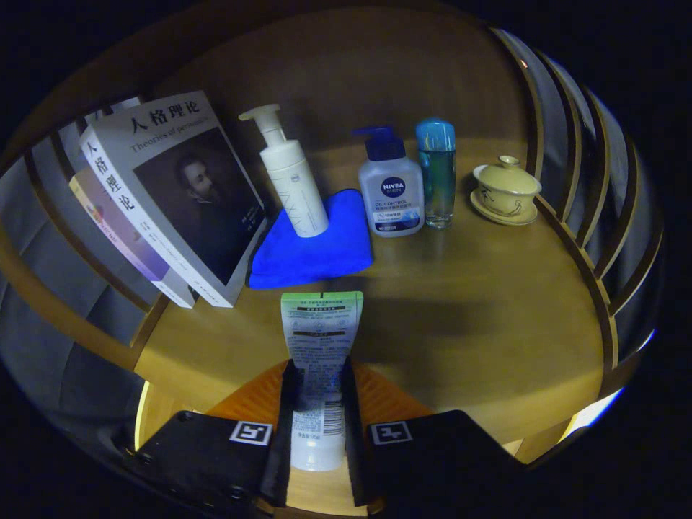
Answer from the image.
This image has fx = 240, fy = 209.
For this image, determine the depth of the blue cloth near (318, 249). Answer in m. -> 0.241m
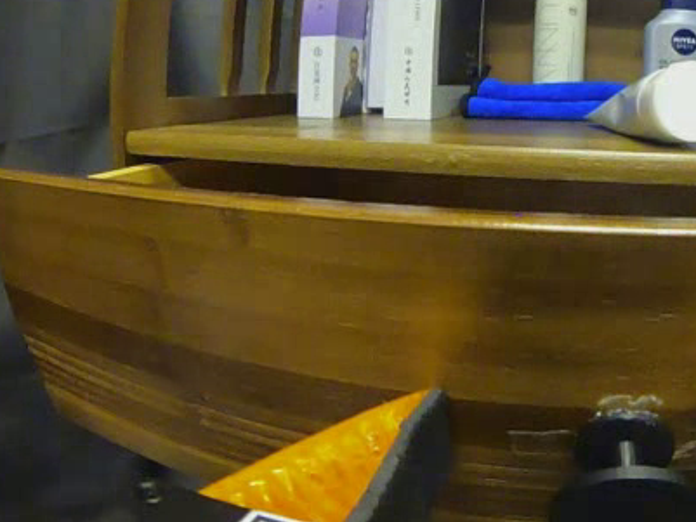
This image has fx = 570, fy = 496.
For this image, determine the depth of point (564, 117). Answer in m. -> 0.366m
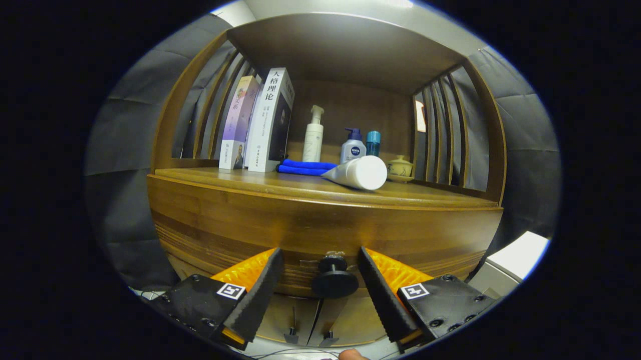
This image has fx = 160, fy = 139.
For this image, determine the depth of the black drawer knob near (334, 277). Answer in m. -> 0.110m
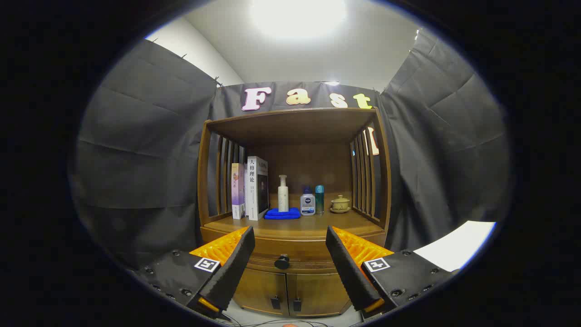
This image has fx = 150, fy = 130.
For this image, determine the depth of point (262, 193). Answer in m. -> 0.576m
